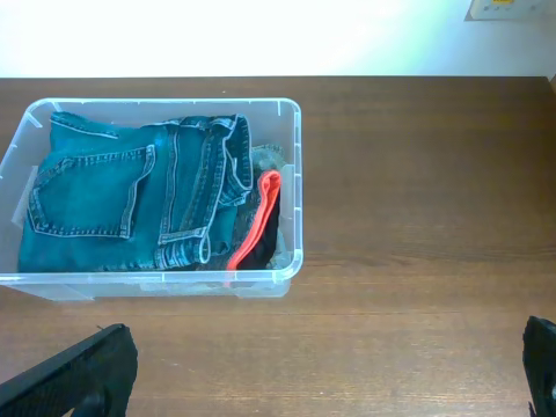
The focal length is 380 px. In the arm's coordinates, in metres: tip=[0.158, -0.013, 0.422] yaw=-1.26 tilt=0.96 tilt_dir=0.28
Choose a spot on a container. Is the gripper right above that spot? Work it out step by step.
Container: at (294, 174)
Where the gripper would land: (299, 412)
Offset right in the image ≈ -0.014 m
Offset up in the image ≈ 0.267 m
Image right, in the arm's axes = (cos(yaw), sin(yaw)) = (cos(-1.26), sin(-1.26)) = (0.306, -0.952)
Image up, in the arm's axes = (-sin(yaw), cos(yaw)) = (0.952, 0.306)
Move = offset right × image right + offset up × image up = -0.014 × (0.306, -0.952) + 0.267 × (0.952, 0.306) = (0.250, 0.095) m
Target = tip + move = (0.158, -0.013) + (0.250, 0.095) = (0.408, 0.082) m
Distance to move = √(0.250² + 0.095²) = 0.267 m
Lined up (within 0.02 m)? 0.267 ≥ 0.02, so no
